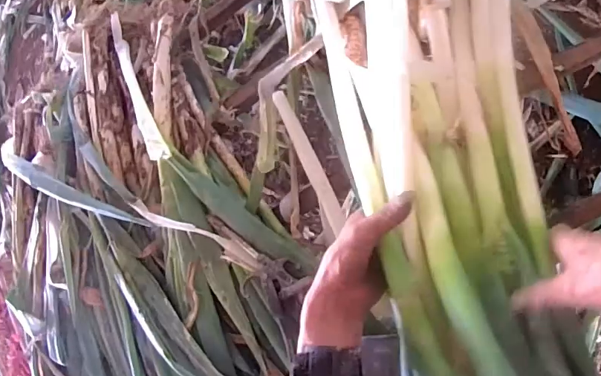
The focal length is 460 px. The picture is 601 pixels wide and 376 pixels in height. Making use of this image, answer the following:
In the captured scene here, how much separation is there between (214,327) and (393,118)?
13.84 inches

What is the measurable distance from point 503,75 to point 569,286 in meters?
0.237

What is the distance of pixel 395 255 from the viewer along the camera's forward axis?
42.7 centimetres

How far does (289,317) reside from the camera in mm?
532

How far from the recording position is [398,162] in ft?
1.417

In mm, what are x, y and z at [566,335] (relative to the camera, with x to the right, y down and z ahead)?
(236, 139, 350)

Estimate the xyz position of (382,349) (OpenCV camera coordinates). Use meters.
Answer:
(0.065, 0.141, 0.378)

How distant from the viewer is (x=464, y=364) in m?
0.366

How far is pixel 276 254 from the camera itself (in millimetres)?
560

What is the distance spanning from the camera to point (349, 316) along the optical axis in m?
0.427

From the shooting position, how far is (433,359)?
39.5 cm

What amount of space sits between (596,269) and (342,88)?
1.024ft

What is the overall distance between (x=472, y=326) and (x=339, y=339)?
0.127m

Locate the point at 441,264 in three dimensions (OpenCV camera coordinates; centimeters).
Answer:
(12.8, 7.0, 39.9)

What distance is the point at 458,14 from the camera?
0.479 meters

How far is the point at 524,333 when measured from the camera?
0.364 meters
